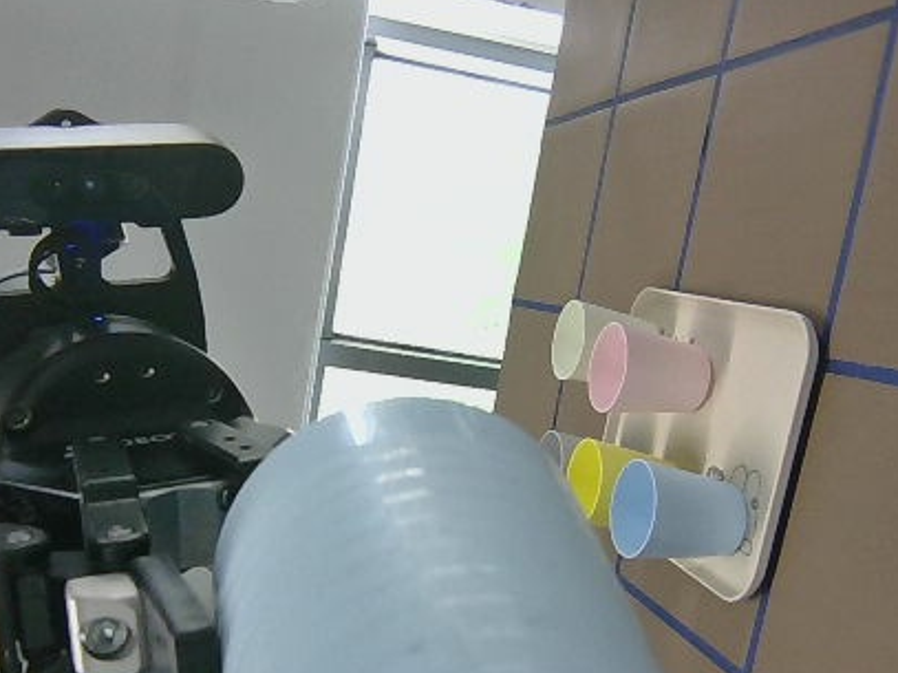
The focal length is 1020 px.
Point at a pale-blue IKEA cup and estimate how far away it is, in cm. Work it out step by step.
Position in the image: (669, 510)
Edges: (612, 509), (746, 509)
Apparent size = 746 - 612 = 134 px
Real size: about 10.1 cm
Depth = focal length * real size / apparent size = 1020 * 10.1 / 134 = 76.9 cm
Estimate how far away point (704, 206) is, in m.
0.911
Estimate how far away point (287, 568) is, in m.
0.139
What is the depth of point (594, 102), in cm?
121.1
